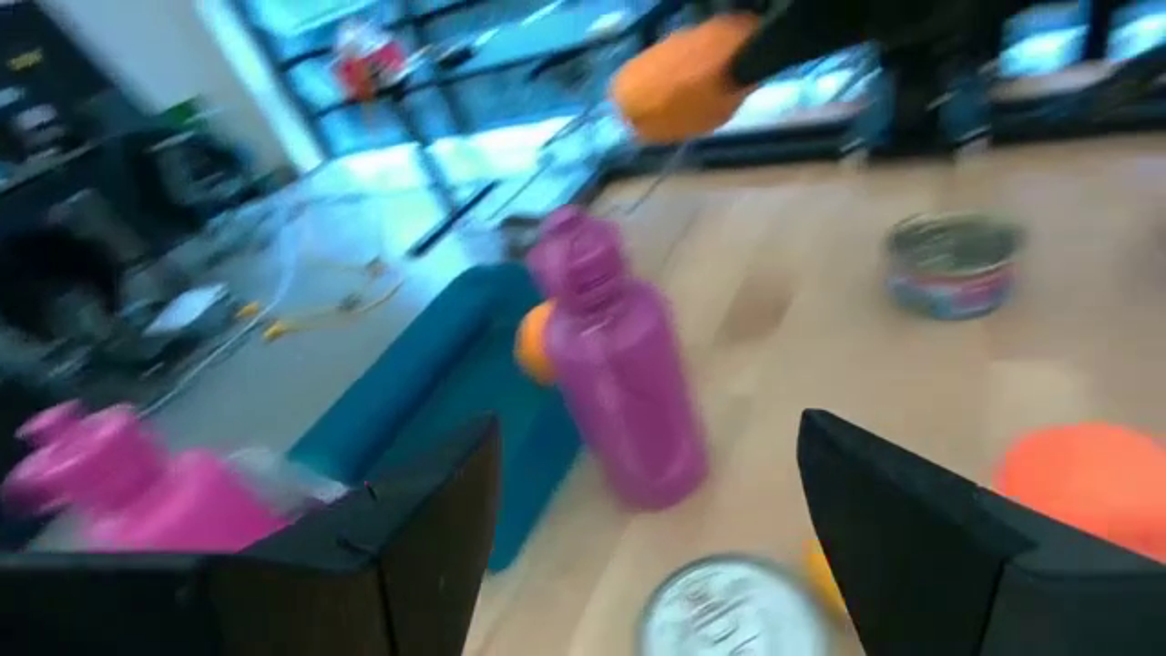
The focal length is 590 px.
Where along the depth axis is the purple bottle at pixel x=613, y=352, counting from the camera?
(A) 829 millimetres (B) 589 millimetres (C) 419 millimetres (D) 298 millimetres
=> D
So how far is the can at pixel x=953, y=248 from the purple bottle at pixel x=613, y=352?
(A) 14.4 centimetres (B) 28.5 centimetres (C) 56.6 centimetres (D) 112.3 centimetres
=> B
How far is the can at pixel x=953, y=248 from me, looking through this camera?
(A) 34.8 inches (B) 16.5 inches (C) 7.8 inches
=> B
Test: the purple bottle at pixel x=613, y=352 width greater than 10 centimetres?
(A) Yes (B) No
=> B
